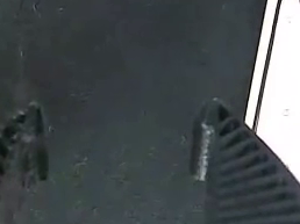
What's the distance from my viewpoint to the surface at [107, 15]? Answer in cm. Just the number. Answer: 22.8
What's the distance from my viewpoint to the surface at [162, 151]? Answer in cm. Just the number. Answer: 27.0
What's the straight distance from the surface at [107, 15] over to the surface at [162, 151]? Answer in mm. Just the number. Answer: 78
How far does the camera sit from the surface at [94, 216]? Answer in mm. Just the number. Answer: 280
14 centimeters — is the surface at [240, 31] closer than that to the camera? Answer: No.
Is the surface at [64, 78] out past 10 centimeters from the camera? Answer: Yes.
